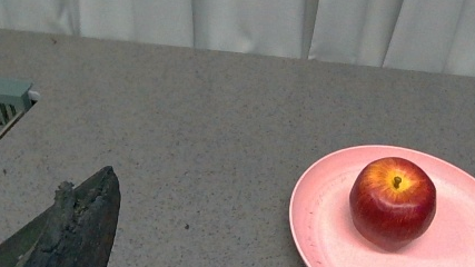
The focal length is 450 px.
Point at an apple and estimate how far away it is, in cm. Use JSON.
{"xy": [392, 196], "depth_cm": 39.7}
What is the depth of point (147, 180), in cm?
49.7
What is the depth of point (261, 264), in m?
0.41
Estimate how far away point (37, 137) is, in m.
0.56
